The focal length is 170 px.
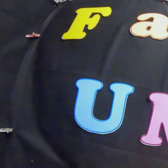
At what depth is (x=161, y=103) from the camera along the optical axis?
786mm

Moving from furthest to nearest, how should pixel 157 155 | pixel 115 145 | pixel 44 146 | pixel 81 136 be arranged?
pixel 44 146 → pixel 81 136 → pixel 115 145 → pixel 157 155

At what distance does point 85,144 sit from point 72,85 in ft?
1.362

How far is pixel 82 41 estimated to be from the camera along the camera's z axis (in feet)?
3.772

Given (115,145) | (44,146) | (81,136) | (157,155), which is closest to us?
(157,155)

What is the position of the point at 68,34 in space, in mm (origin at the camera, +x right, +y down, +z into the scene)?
(-162, -422, 1234)

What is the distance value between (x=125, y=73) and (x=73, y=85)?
13.32 inches

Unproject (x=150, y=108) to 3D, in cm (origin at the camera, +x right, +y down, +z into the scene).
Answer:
(34.8, 14.4, 80.6)

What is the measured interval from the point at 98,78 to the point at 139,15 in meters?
0.551

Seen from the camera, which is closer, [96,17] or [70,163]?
[70,163]

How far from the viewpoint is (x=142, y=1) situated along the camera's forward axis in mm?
1042

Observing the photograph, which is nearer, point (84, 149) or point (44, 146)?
point (84, 149)

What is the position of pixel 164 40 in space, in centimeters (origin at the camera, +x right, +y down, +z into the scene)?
(43.1, -31.3, 87.7)

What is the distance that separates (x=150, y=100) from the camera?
2.675 feet

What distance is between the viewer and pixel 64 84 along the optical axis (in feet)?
3.655

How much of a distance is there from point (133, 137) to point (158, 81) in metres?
0.375

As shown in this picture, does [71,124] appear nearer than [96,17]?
Yes

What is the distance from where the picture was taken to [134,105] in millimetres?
850

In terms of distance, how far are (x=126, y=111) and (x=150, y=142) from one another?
0.773 feet

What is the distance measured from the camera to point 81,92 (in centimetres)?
102.6

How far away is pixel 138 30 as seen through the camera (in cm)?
97.9

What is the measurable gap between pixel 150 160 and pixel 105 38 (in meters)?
0.885

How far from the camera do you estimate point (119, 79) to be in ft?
3.075
